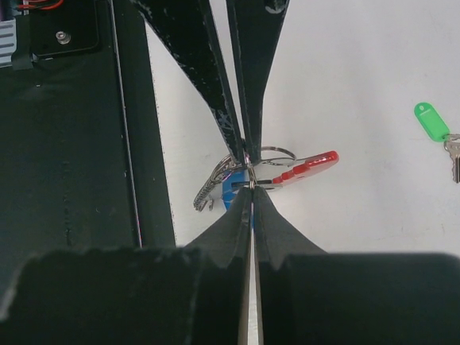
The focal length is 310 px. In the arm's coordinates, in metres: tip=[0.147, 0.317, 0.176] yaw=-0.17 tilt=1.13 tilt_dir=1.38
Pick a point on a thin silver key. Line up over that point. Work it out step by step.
Thin silver key: at (456, 145)
Going straight down, the gripper lands at: (244, 215)
Offset right in the image ≈ 0.228 m
Offset up in the image ≈ 0.075 m
Image right, in the arm's axes = (cos(yaw), sin(yaw)) = (cos(-0.17), sin(-0.17)) = (0.986, -0.169)
Image up, in the arm's axes = (-sin(yaw), cos(yaw)) = (0.169, 0.986)
Move = offset right × image right + offset up × image up = 0.228 × (0.986, -0.169) + 0.075 × (0.169, 0.986) = (0.237, 0.035) m
New position = tip + move = (0.147, 0.317) + (0.237, 0.035) = (0.384, 0.352) m
Distance to move = √(0.237² + 0.035²) = 0.240 m
Lined up before moving (within 0.02 m)? 0.240 ≥ 0.02, so no
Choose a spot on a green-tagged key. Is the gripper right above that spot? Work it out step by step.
Green-tagged key: at (426, 114)
Going straight down, the gripper lands at: (244, 215)
Offset right in the image ≈ 0.197 m
Offset up in the image ≈ 0.110 m
Image right, in the arm's axes = (cos(yaw), sin(yaw)) = (cos(-0.17), sin(-0.17)) = (0.986, -0.169)
Image up, in the arm's axes = (-sin(yaw), cos(yaw)) = (0.169, 0.986)
Move = offset right × image right + offset up × image up = 0.197 × (0.986, -0.169) + 0.110 × (0.169, 0.986) = (0.213, 0.075) m
New position = tip + move = (0.147, 0.317) + (0.213, 0.075) = (0.360, 0.392) m
Distance to move = √(0.213² + 0.075²) = 0.226 m
Lined up (within 0.02 m)? 0.226 ≥ 0.02, so no
